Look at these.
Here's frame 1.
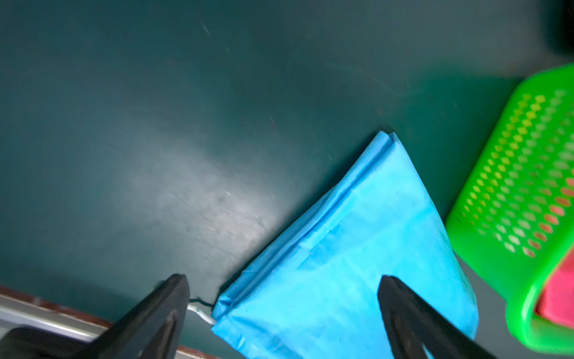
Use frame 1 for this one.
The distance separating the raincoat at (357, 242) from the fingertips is 13 cm.
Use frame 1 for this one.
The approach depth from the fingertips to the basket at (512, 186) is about 10 cm.
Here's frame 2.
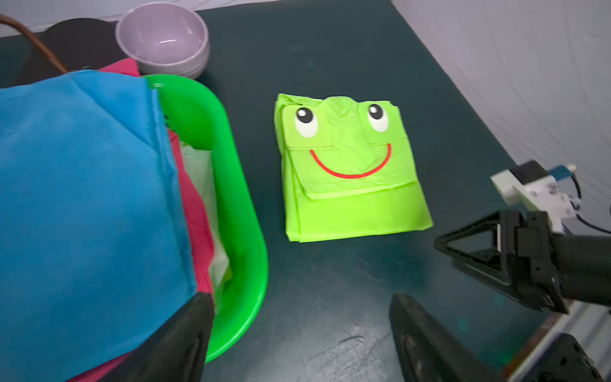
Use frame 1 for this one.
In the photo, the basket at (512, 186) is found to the right of the gripper.
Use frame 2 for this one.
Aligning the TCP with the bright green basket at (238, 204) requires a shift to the left.
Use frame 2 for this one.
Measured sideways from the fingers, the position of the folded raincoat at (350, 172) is 7 cm right.
